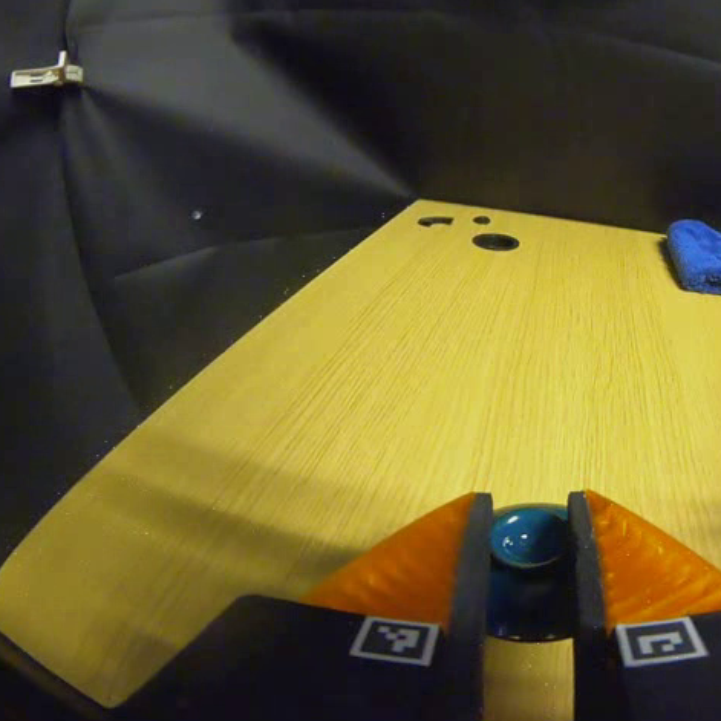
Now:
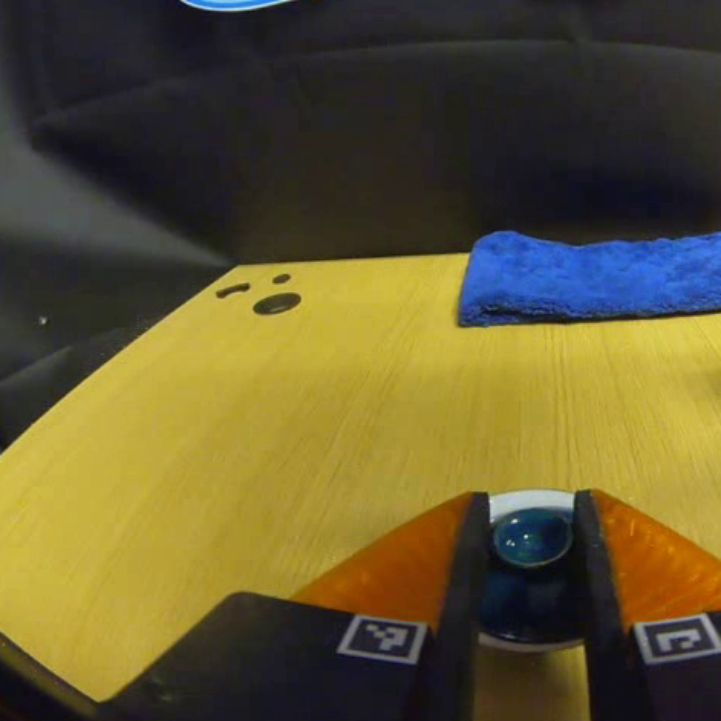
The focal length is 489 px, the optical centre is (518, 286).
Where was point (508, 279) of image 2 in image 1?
[715, 259]
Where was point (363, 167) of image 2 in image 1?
[603, 141]
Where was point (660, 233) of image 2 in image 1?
out of view
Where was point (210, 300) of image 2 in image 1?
[414, 227]
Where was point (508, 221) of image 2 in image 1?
[688, 213]
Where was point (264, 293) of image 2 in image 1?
[474, 229]
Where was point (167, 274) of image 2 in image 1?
[345, 195]
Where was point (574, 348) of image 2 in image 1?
out of view
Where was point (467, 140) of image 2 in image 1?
[697, 141]
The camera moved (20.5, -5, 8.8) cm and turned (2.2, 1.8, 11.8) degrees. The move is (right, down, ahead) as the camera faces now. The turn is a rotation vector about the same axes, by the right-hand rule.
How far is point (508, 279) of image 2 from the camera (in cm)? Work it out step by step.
In image 1: (715, 259)
Lens distortion: too large to triangulate
Depth: about 43.7 cm
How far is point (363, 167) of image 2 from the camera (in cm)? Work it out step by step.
In image 1: (603, 141)
Lens distortion: too large to triangulate
Depth: about 47.8 cm
